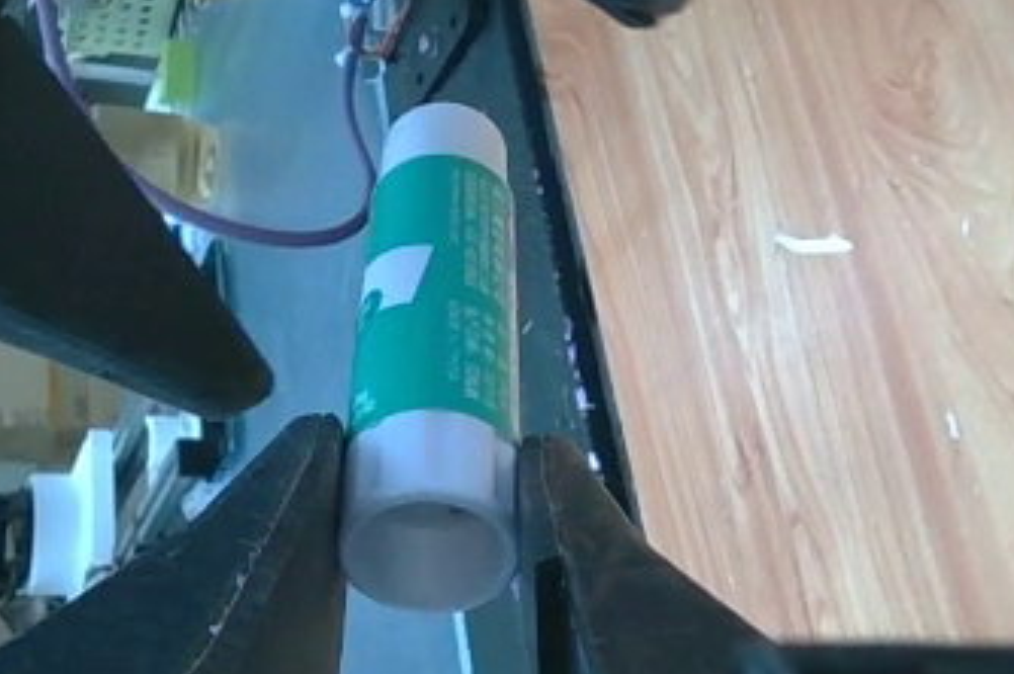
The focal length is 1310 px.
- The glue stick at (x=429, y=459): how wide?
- Roughly 1.8 cm.
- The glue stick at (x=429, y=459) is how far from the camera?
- Roughly 13.0 cm.
